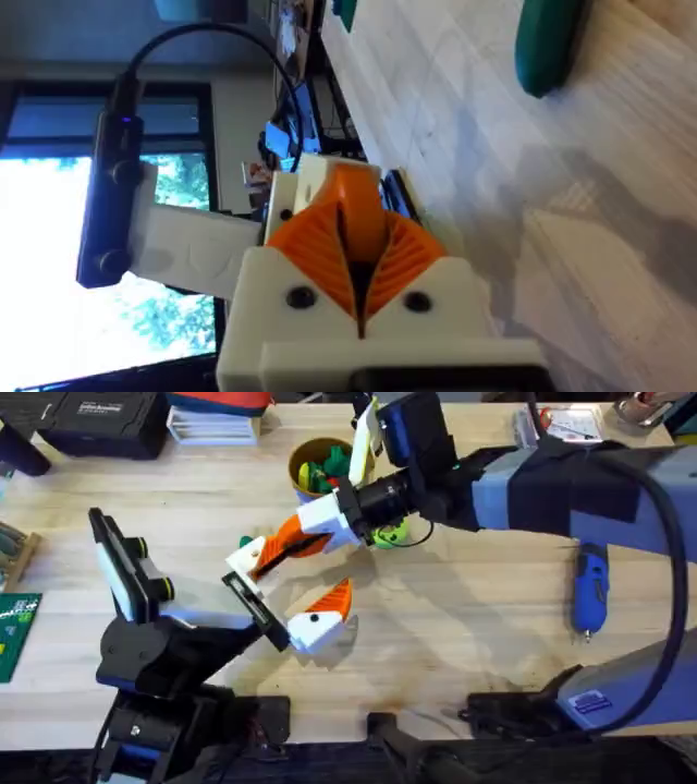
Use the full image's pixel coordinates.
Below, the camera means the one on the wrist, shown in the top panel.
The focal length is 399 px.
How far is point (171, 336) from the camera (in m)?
1.903
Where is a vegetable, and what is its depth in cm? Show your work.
Pixel: (547, 45)
Edges: (516, 40), (574, 52)
Apparent size = sqrt((574 - 516)^2 + (52 - 40)^2) = 59 px
Actual size: about 3.7 cm
Distance = focal length * actual size / apparent size = 399 * 3.7 / 59 = 25.0 cm
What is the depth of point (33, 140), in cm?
207.1
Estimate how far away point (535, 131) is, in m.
0.291
